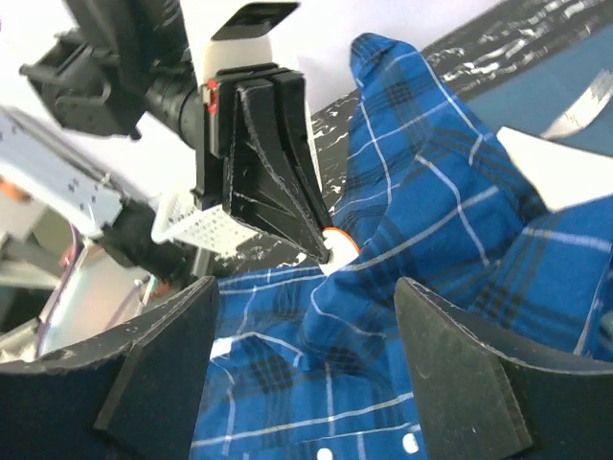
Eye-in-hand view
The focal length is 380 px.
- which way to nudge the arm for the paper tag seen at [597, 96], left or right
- Right.
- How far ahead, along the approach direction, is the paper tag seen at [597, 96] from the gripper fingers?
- 24.2 cm.
